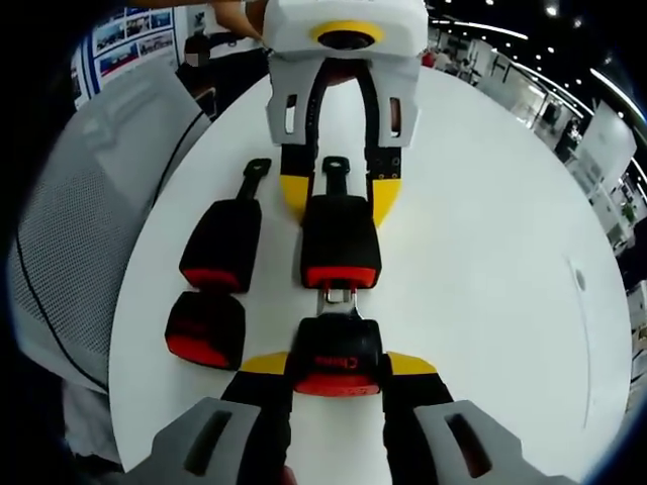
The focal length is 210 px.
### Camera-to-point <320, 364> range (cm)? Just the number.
10.1

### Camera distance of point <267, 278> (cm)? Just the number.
15.7

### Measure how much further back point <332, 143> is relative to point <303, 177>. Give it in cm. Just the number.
10.7

